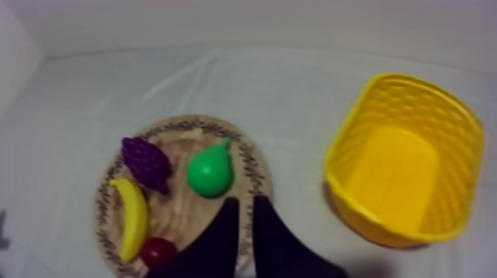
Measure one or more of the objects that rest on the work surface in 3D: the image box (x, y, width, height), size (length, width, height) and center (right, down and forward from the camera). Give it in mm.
yellow plastic basket: [324, 74, 160, 174]; [224, 186, 110]; [207, 33, 335] mm

